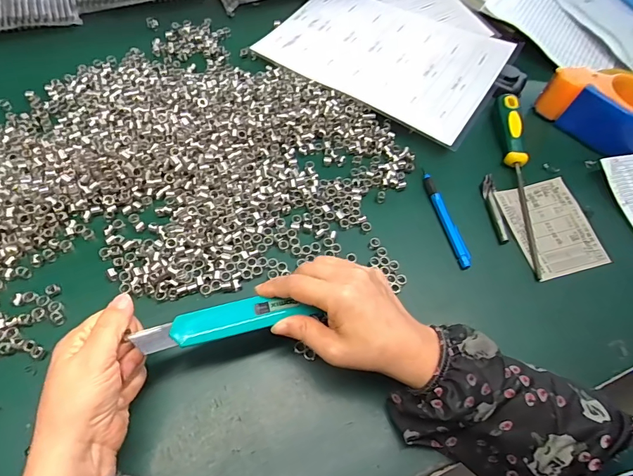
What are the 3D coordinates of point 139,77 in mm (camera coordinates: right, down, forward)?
(-224, -203, 504)

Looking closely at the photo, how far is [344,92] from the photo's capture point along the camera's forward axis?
511 millimetres

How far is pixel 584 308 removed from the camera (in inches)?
16.42

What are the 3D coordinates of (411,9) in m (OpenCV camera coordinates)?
(0.145, -0.349, 0.610)

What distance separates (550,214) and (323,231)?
0.855ft

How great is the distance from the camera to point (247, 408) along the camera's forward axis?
1.082ft

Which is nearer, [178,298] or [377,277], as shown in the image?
[377,277]

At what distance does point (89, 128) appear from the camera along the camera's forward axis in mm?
456

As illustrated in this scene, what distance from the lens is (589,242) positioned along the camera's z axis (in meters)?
0.44

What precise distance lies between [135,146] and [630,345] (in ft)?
1.75

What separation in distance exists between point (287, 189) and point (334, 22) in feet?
1.01

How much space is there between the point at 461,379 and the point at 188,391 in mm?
218

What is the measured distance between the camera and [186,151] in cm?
42.8

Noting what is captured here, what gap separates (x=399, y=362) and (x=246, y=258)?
0.18m

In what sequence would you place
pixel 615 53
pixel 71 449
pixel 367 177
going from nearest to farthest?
pixel 71 449
pixel 367 177
pixel 615 53

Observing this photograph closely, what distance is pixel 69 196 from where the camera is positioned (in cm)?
40.0

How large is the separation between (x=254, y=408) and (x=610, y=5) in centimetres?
84.7

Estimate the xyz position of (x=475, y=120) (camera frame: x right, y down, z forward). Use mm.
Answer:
(196, -146, 493)

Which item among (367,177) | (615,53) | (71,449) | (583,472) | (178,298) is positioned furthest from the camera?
(615,53)

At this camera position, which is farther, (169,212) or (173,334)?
(169,212)

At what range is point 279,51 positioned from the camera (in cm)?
54.3

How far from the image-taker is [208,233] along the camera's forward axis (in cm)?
39.6

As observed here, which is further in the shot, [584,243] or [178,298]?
[584,243]
